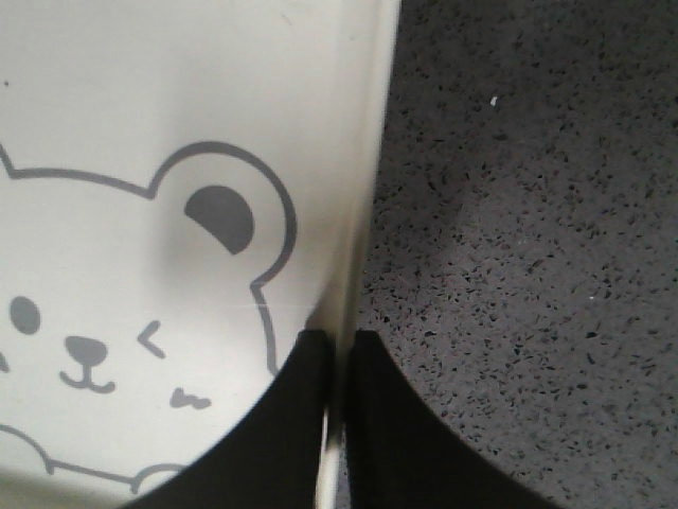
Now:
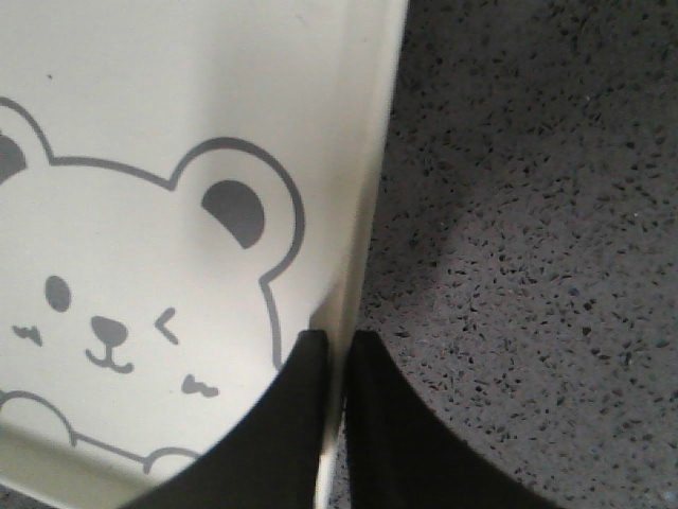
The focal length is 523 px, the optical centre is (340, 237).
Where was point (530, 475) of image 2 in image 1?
[616, 272]
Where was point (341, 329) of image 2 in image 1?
moved
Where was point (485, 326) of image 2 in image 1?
[580, 127]
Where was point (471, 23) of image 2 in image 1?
out of view
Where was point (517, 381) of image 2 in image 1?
[608, 179]
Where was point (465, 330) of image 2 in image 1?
[561, 133]
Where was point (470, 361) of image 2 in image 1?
[564, 163]
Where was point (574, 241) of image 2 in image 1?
[666, 41]
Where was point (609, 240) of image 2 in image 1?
out of view
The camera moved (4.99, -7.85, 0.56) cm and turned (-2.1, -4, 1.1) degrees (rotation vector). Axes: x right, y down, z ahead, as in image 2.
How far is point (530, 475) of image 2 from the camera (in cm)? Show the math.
Same point in image 1: (616, 272)
Lens distortion: small
With the camera's turn undone = (616, 272) rotated by (2.1, 4, -1.1) degrees = (665, 248)
Shift in y = 248 − 475 = -227 px
Pixels from centre = 248 − 237 = 11 px
Depth = (focal length × move down − pixels from centre × move ahead) / shift = (523 × (-7.85) − 11 × 0.56) / (-227) = (-4105.55 − 6.16) / (-227) = -4111.71 / (-227) = 18.1 cm
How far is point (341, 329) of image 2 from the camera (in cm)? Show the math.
Same point in image 1: it moved, so can't triangulate
Depth ≈ 13.0 cm
